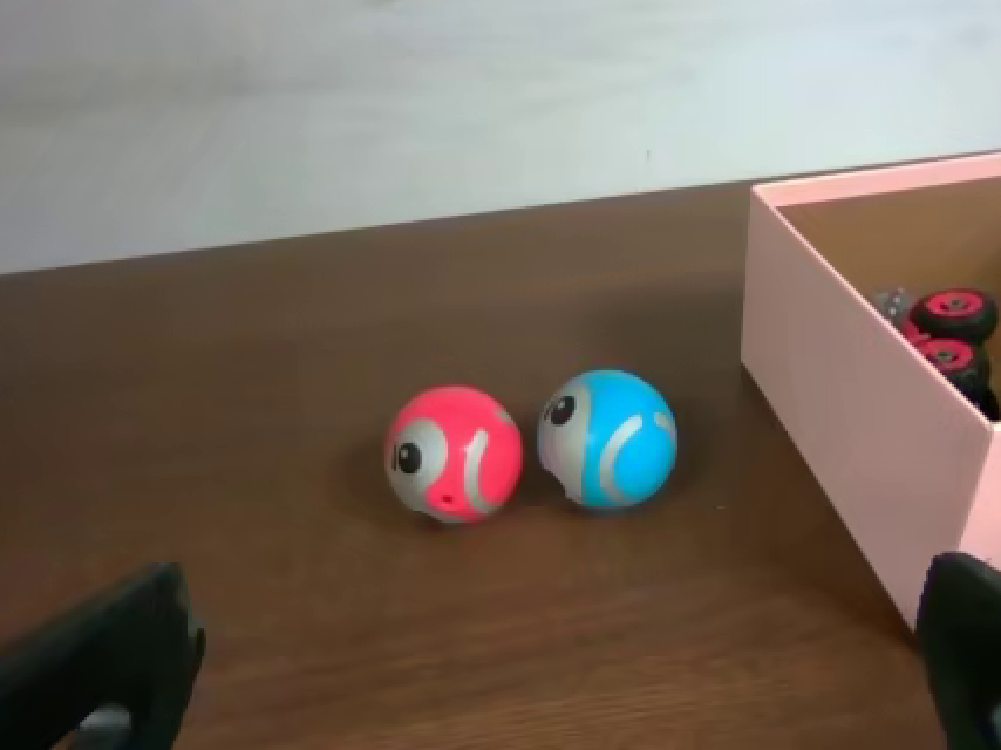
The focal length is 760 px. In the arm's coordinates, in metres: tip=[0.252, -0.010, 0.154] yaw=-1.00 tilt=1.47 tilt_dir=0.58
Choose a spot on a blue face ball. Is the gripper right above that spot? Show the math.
Blue face ball: pixel (605, 430)
Spot straight below the gripper: below the image
Error right in the image ~ 0.008 m
Error up in the image ~ 0.171 m
Image right, in the arm's axes = (cos(yaw), sin(yaw)) = (cos(-1.00), sin(-1.00)) = (0.540, -0.841)
Image up, in the arm's axes = (-sin(yaw), cos(yaw)) = (0.841, 0.540)
Move = error right * image right + error up * image up = 0.008 * (0.540, -0.841) + 0.171 * (0.841, 0.540) = (0.148, 0.086) m
Target = tip + move = (0.252, -0.010) + (0.148, 0.086) = (0.400, 0.076) m
Length of the move = sqrt(0.148**2 + 0.086**2) = 0.171 m
Lined up (within 0.02 m)? 0.171 >= 0.02, so no
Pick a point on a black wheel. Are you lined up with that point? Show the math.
Black wheel: pixel (955, 315)
Spot straight below the gripper: below the image
Error right in the image ~ 0.160 m
Error up in the image ~ 0.217 m
Image right, in the arm's axes = (cos(yaw), sin(yaw)) = (cos(-1.00), sin(-1.00)) = (0.540, -0.841)
Image up, in the arm's axes = (-sin(yaw), cos(yaw)) = (0.841, 0.540)
Move = error right * image right + error up * image up = 0.160 * (0.540, -0.841) + 0.217 * (0.841, 0.540) = (0.269, -0.017) m
Target = tip + move = (0.252, -0.010) + (0.269, -0.017) = (0.521, -0.027) m
Length of the move = sqrt(0.269**2 + (-0.017)**2) = 0.270 m
Lined up (within 0.02 m)? 0.270 >= 0.02, so no
